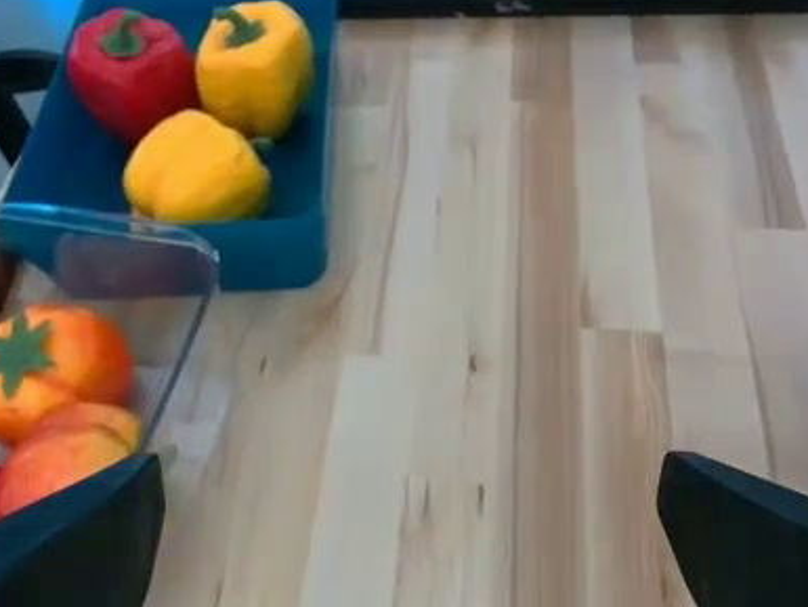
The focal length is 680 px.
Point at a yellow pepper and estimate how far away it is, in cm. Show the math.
Location: (254, 51)
Opposite edges: (198, 69), (311, 69)
Apparent size = 311 - 198 = 113 px
Physical size ≈ 7.2 cm
Depth = focal length × physical size / apparent size = 680 × 7.2 / 113 = 43.3 cm
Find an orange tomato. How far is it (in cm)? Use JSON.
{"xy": [51, 362], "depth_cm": 32.5}
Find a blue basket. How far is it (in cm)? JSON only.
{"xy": [70, 171], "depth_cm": 45.0}
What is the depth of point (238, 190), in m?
0.39
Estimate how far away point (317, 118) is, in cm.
46.7
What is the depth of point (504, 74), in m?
0.50
